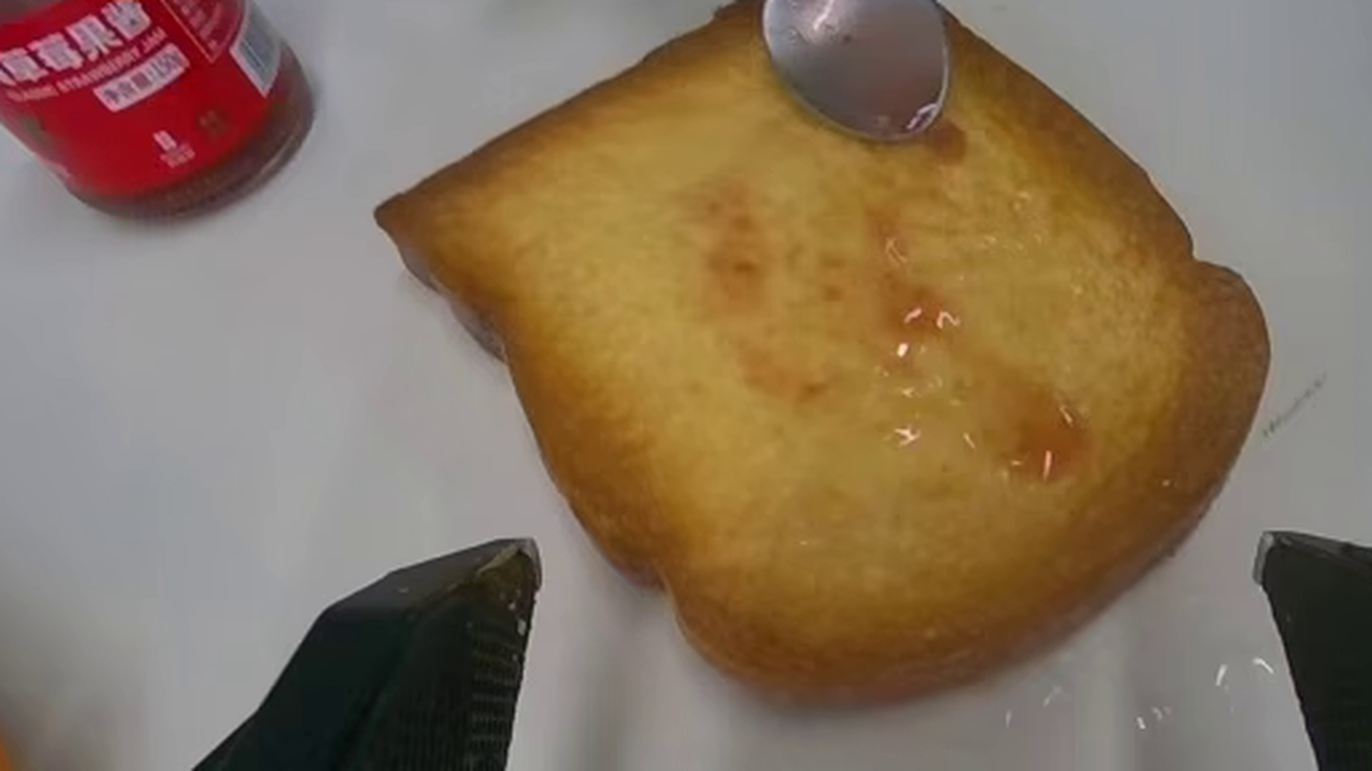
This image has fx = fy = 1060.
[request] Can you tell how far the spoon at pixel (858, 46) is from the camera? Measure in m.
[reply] ~0.185 m
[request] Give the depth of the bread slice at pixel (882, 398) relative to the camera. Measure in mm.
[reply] ~154 mm
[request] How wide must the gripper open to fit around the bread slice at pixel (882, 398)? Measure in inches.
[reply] ~4.1 in
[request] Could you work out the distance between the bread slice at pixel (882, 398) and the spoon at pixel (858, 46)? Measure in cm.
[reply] ~7.1 cm
